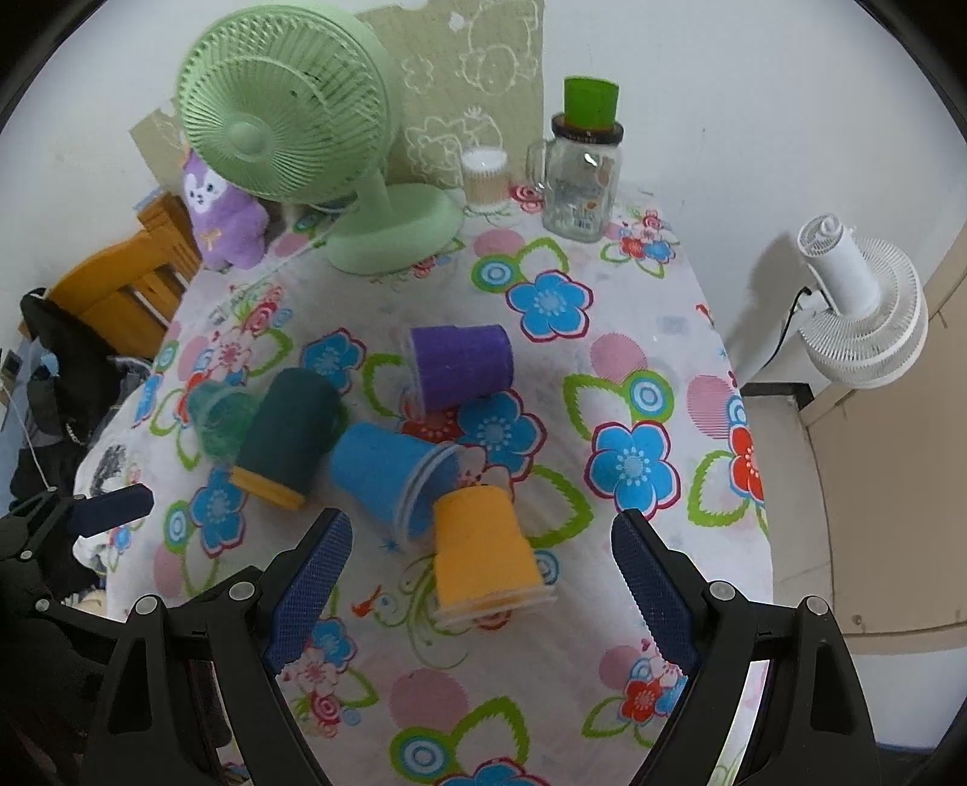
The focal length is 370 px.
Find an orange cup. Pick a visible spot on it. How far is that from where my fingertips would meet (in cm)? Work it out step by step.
Where the fingertips would meet: pixel (483, 516), depth ~ 12.9 cm
Orange cup: pixel (484, 544), depth ~ 20.6 cm
Forward = object depth - fingertip depth = 20.6 - 12.9 = 7.7 cm
Right of the fingertips ~ 0.1 cm
Down from the fingertips ~ 3.9 cm
Distance = sqrt(forward**2 + right**2 + down**2) = sqrt(7.7**2 + 0.1**2 + 3.9**2) = 8.6 cm
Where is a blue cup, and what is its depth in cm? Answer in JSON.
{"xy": [387, 471], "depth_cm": 22.1}
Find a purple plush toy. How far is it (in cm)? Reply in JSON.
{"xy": [223, 211], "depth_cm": 34.7}
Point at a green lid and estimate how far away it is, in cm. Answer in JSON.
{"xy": [590, 104], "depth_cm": 23.9}
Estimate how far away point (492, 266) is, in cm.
37.4
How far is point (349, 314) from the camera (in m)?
0.363
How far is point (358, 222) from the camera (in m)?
0.397
